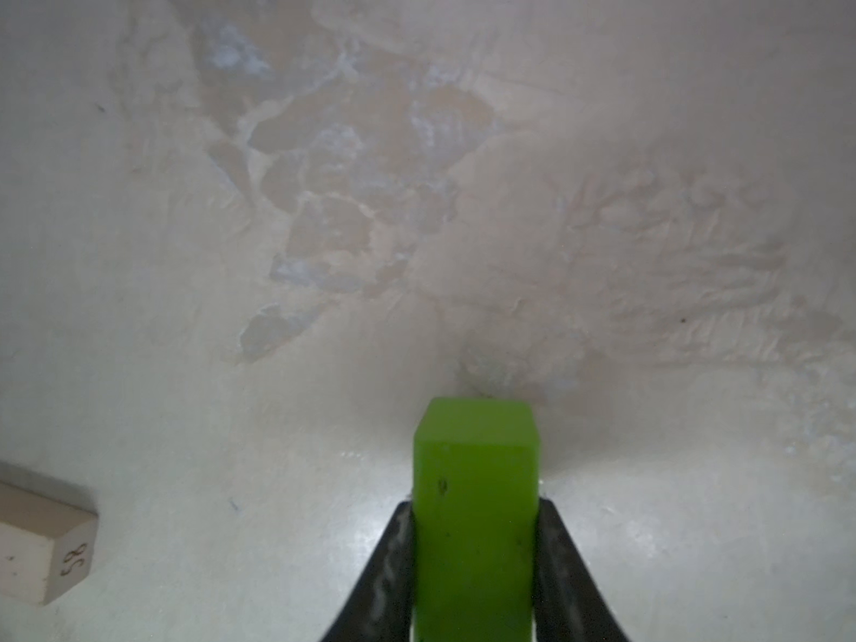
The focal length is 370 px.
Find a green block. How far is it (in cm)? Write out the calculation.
Pixel: (477, 443)
Edge pixels: (415, 523), (535, 524)
Size in the image = sqrt((535 - 415)^2 + (524 - 523)^2) = 120 px
Real size: about 2.8 cm
Depth = focal length * real size / size in the image = 370 * 2.8 / 120 = 8.6 cm
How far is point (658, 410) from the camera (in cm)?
12.3
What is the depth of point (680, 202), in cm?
11.8
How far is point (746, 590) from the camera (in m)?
0.125
